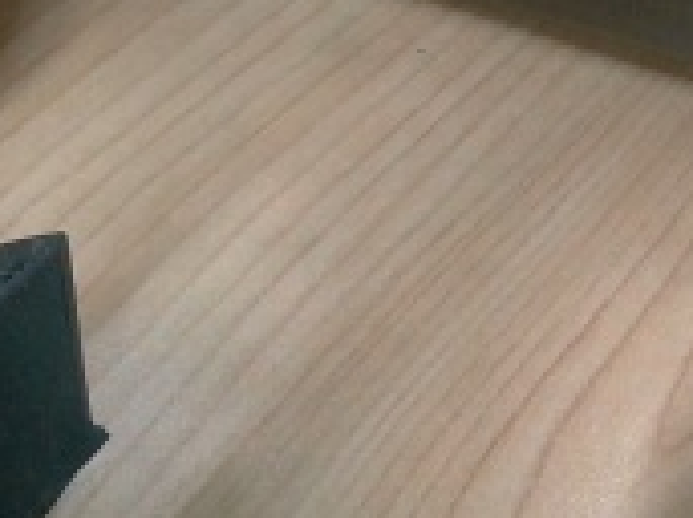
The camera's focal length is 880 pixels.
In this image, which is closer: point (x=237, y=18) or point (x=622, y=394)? Point (x=622, y=394).
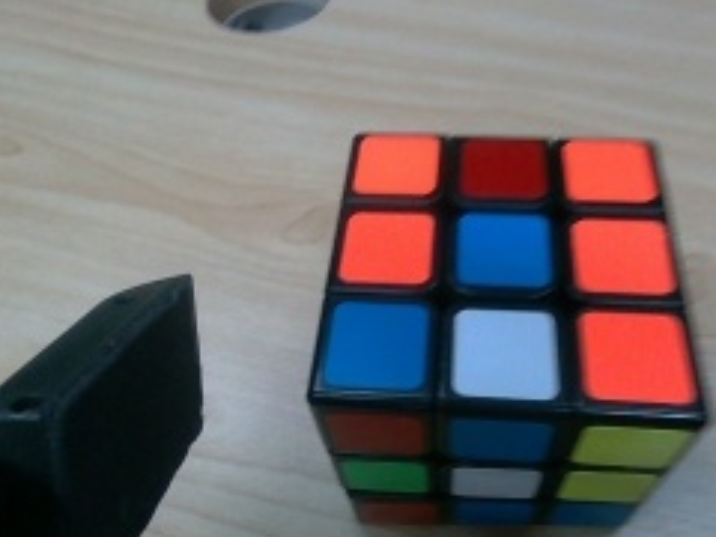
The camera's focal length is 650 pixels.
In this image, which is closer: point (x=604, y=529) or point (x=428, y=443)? Point (x=428, y=443).
